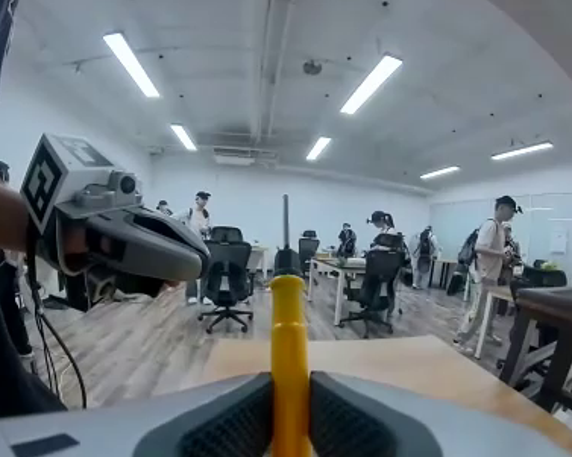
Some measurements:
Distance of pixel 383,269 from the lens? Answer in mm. ~2336mm
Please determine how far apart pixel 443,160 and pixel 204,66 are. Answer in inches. ~238.3in
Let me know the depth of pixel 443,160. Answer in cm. ~553.8cm
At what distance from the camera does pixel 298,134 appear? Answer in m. ~5.355m
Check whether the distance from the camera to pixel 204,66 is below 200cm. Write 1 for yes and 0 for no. 0
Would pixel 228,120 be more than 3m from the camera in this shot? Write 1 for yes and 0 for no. 1
